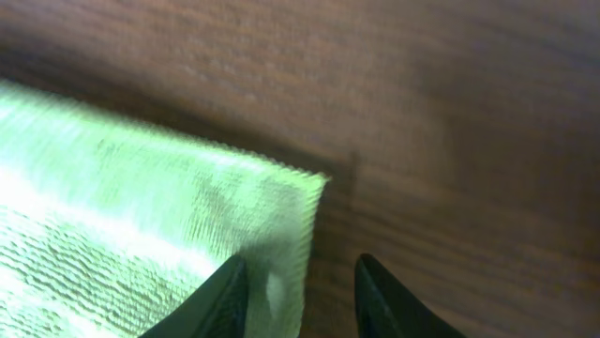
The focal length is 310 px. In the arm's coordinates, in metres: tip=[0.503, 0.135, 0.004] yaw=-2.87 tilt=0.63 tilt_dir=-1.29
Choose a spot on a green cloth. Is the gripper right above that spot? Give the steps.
Green cloth: at (136, 202)
Spot straight below the gripper: (296, 275)
Offset right in the image ≈ -0.056 m
Offset up in the image ≈ 0.024 m
Image right, in the arm's axes = (cos(yaw), sin(yaw)) = (cos(-2.87), sin(-2.87)) = (-0.963, -0.268)
Image up, in the arm's axes = (-sin(yaw), cos(yaw)) = (0.268, -0.963)
Move = offset right × image right + offset up × image up = -0.056 × (-0.963, -0.268) + 0.024 × (0.268, -0.963) = (0.060, -0.008) m
Target = tip + move = (0.503, 0.135) + (0.060, -0.008) = (0.563, 0.127) m
Length of the move = √(0.060² + (-0.008)²) = 0.061 m
Lined up (within 0.02 m)? 0.061 ≥ 0.02, so no
